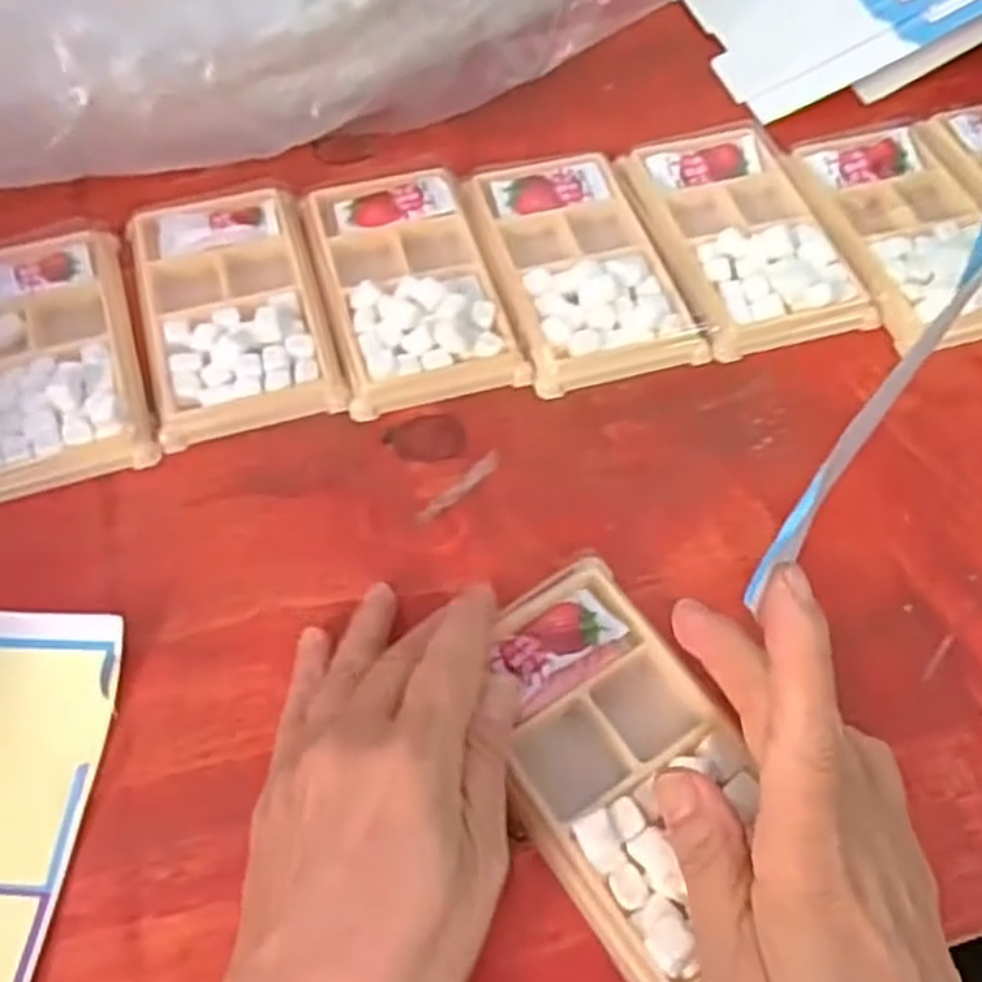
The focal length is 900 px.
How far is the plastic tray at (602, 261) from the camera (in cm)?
42.0
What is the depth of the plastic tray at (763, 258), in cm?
42.9
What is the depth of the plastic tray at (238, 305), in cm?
40.6
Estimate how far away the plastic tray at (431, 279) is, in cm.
41.3
